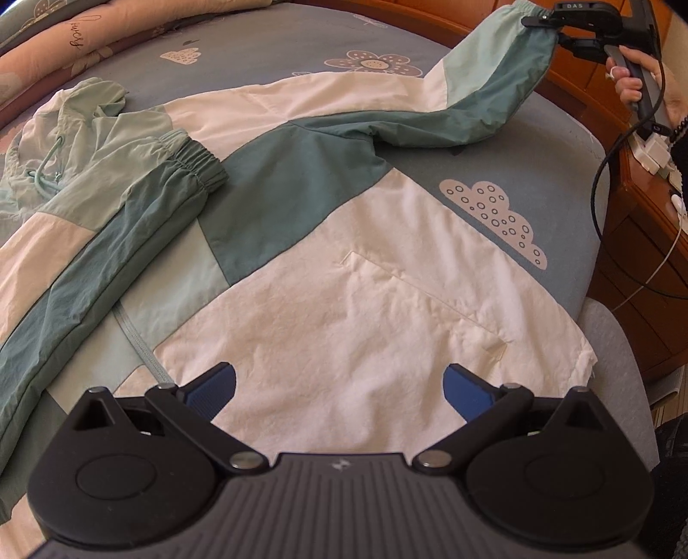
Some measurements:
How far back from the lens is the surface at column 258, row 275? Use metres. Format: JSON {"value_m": 0.219}
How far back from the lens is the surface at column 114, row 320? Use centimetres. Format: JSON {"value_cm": 18.8}
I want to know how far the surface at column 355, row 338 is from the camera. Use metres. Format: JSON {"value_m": 0.208}
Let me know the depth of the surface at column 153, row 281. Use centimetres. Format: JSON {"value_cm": 20.8}
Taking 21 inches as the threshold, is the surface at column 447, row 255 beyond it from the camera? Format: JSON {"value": false}
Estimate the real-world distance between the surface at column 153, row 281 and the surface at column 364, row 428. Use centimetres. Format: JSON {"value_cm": 17.9}
